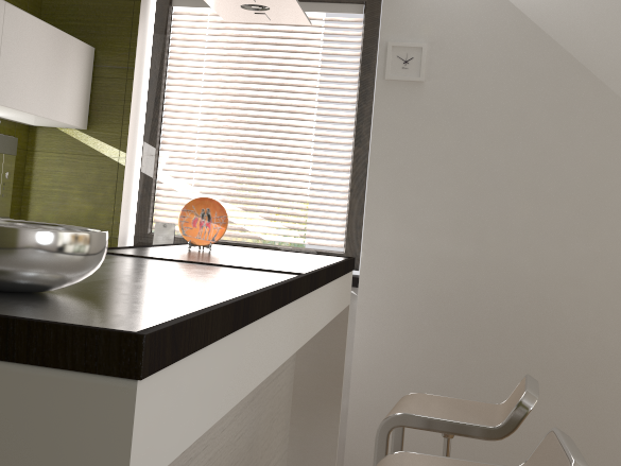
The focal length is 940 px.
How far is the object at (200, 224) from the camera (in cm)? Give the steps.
Edge pixels: (178, 222), (228, 222)
True span ~ 18.3 cm
Span in pixels = 228 - 178 = 50 px
Distance from the camera = focal length * true span / span in pixels = 940 * 18.3 / 50 = 344.0 cm
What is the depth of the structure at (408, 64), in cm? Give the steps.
Edge pixels: (386, 61), (426, 61)
True span ~ 18.7 cm
Span in pixels = 426 - 386 = 40 px
Distance from the camera = focal length * true span / span in pixels = 940 * 18.7 / 40 = 439.4 cm
